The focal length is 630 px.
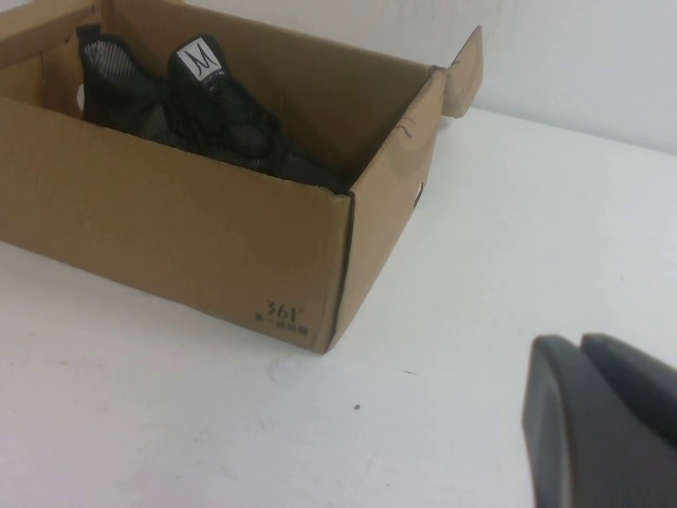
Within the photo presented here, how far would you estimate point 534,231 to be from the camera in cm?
55.4

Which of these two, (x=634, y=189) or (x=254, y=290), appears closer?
(x=254, y=290)

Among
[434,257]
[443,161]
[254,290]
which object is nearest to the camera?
[254,290]

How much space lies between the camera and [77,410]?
0.352 metres

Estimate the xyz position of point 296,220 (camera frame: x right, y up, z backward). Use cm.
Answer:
(-1.8, 2.2, -34.1)

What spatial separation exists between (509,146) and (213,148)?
334mm

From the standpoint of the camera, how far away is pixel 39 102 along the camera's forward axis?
20.92 inches

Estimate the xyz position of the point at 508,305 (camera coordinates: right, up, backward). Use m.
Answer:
(0.131, -0.033, -0.469)

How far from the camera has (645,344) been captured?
455 millimetres

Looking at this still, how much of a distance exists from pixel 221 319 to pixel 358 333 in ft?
0.300

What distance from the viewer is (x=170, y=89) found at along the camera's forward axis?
1.631 ft

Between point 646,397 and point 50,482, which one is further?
point 50,482

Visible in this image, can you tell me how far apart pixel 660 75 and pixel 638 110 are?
43mm

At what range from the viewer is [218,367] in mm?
388

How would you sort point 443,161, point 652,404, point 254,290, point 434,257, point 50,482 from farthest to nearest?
point 443,161 → point 434,257 → point 254,290 → point 50,482 → point 652,404

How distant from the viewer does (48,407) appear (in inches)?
13.83

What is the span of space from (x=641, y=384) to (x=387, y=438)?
0.286 m

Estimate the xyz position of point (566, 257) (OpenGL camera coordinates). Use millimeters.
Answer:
(195, 3, -528)

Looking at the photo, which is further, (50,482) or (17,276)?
(17,276)

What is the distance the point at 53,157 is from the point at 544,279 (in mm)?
361

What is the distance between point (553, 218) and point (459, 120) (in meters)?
0.194

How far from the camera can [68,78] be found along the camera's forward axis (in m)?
0.551

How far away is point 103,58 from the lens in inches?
19.47
